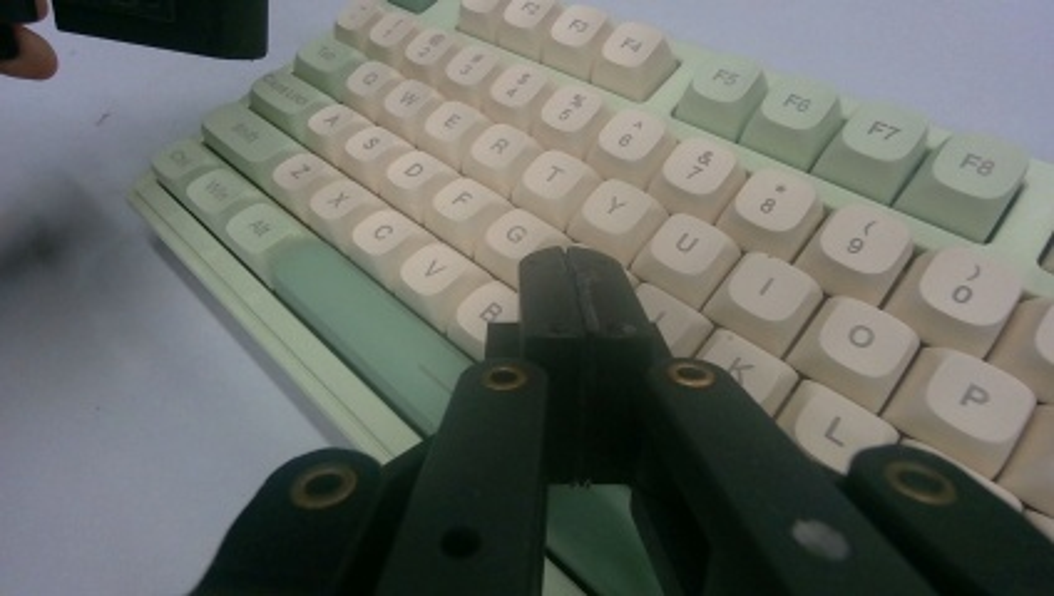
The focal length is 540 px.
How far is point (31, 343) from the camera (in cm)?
16.4
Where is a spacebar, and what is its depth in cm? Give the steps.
Position in the image: (403, 358)
Opposite edges: (344, 357), (394, 298)
Size in the image = √((394 - 344)² + (357 - 298)²) = 77 px
Real size ≈ 1.7 cm
Distance from the camera = focal length · real size / size in the image = 540 · 1.7 / 77 = 11.9 cm
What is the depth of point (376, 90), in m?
0.162
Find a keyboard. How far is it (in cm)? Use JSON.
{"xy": [473, 132], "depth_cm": 14.7}
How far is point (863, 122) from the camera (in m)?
0.117
